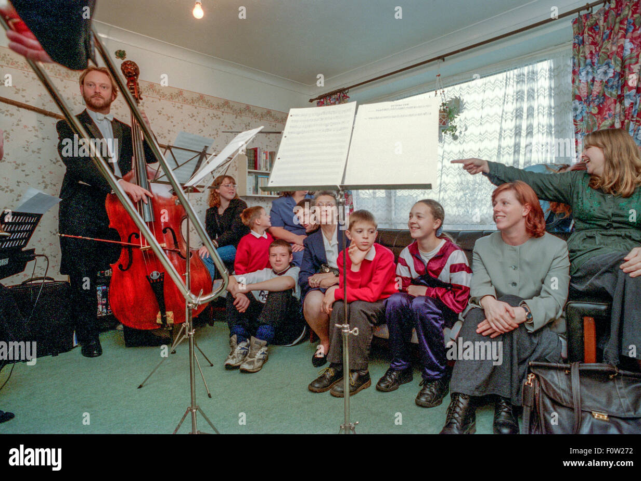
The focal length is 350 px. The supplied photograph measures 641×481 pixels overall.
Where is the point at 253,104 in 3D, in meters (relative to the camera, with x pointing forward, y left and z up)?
(4.23, 0.80, 1.62)

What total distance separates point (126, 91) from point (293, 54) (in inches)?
136

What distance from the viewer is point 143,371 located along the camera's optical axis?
200 centimetres

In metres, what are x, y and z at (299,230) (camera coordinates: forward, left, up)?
(2.80, 0.17, 0.08)

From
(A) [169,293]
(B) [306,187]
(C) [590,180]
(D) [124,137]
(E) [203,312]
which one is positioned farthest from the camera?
(E) [203,312]

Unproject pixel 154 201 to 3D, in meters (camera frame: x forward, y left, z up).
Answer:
(2.08, 0.98, 0.23)

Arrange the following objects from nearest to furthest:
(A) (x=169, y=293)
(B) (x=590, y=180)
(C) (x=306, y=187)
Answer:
1. (C) (x=306, y=187)
2. (B) (x=590, y=180)
3. (A) (x=169, y=293)

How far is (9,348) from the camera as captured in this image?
4.53 ft

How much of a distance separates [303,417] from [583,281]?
4.31 feet

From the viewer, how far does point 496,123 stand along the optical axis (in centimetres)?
331

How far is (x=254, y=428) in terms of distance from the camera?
139cm

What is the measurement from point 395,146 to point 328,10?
2.47m

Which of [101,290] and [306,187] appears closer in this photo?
[306,187]

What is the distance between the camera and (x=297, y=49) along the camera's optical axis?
358 centimetres

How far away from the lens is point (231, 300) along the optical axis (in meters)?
2.23

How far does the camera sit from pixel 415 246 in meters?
2.00

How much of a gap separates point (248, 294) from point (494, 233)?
1.43 m

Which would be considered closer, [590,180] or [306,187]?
[306,187]

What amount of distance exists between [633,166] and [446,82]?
8.07 ft

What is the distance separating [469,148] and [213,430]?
327 cm

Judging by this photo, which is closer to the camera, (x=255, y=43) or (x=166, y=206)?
(x=166, y=206)

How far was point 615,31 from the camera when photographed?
2.37 metres

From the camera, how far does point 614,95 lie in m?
2.39
